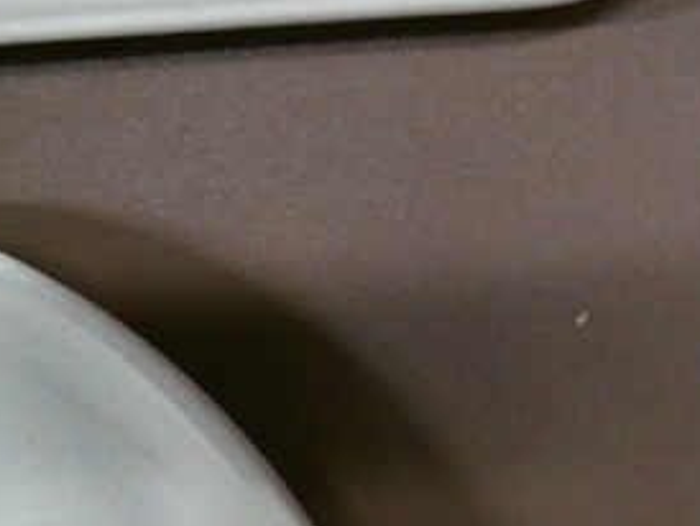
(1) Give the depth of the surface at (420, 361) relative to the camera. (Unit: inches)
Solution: The surface at (420, 361) sits about 5.8 in away.
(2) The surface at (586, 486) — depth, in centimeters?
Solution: The depth is 14.0 cm.
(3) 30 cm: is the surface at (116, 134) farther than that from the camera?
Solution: no
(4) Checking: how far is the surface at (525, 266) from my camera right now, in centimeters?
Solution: The depth is 14.1 cm.
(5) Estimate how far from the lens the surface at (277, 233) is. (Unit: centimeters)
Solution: Roughly 15.4 cm from the viewpoint.
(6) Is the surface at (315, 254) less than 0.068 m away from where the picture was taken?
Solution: no
